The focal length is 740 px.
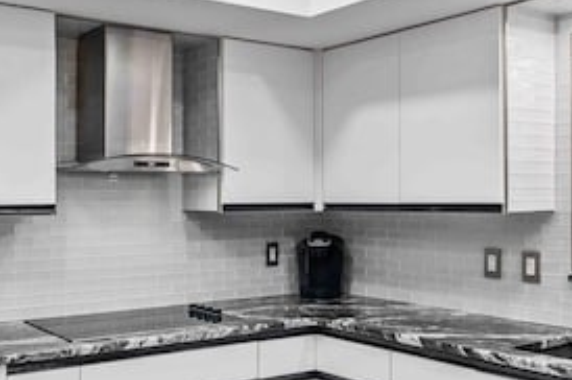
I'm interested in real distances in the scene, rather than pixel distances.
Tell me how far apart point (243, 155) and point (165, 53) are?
0.60 metres

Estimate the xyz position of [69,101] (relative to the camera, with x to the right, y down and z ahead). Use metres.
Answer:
(-0.98, -0.40, 3.28)

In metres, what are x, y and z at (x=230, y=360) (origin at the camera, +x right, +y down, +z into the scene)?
(-0.23, 0.69, 2.98)

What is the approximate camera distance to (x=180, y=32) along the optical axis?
3337 mm

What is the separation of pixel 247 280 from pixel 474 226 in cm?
118

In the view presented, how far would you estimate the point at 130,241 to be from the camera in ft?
11.4

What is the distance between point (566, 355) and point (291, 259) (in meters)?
1.58

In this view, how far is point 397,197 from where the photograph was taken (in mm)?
3398

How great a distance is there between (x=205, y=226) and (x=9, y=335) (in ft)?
3.98

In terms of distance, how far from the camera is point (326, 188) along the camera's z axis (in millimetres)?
3759

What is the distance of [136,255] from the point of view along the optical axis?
11.5 feet

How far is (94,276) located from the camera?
3359mm

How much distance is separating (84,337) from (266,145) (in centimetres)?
132

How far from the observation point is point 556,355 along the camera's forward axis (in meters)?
2.85

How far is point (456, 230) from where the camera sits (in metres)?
3.55

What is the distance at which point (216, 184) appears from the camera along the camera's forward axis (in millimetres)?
3475

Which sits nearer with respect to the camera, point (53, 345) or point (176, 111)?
point (53, 345)

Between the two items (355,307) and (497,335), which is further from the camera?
(355,307)

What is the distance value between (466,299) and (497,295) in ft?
0.55

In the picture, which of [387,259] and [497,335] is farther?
[387,259]

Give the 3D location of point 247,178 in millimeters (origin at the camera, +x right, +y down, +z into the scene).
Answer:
(-190, -54, 3518)
